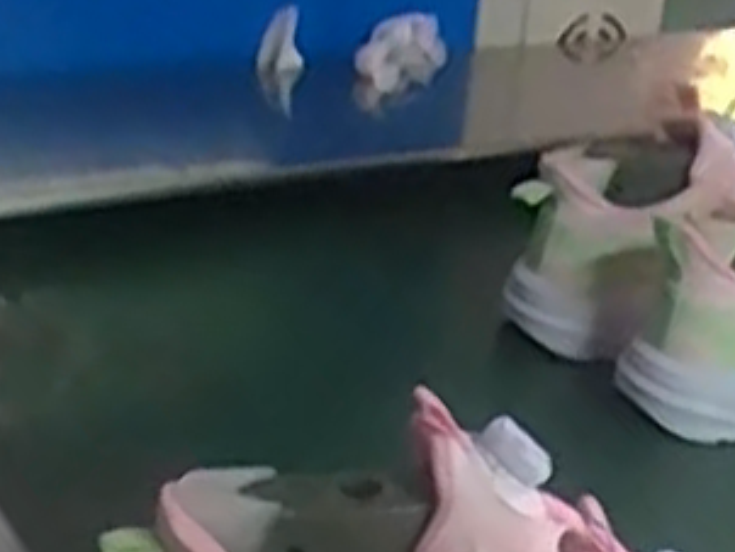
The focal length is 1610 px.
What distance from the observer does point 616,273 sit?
0.933 m

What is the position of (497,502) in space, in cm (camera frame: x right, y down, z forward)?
(4.6, 8.1, 57.1)

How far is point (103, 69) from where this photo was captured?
125.2 cm

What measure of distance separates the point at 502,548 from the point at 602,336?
0.388m

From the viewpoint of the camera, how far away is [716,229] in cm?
85.6

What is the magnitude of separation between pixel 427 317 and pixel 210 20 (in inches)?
11.22

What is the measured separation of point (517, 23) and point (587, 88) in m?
0.105

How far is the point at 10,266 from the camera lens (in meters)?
1.062

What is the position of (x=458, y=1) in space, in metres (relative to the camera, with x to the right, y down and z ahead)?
(0.075, -0.224, 1.328)

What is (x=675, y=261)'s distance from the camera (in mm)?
848

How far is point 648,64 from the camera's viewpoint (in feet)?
4.813

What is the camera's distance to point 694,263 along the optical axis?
84.9 cm

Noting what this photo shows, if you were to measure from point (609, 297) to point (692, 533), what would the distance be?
151mm

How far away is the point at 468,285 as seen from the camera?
1227mm

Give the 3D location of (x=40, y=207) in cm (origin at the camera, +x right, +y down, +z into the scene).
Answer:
(-22.0, -4.6, 108.1)

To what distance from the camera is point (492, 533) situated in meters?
0.567
